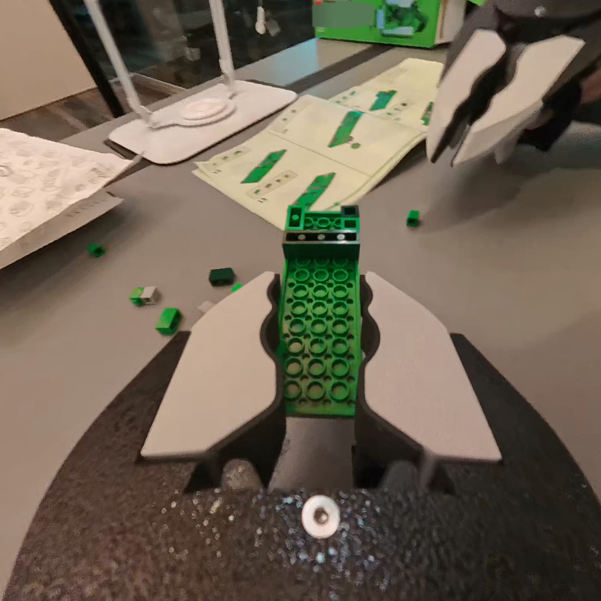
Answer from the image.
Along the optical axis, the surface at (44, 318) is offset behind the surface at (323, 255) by 10.6 centimeters.
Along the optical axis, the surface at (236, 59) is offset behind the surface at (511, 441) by 280.4 centimeters.
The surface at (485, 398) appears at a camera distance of 7.2 centimeters.
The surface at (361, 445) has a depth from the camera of 7.7 centimeters.
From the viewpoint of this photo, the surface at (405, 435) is 6.5 centimeters away.
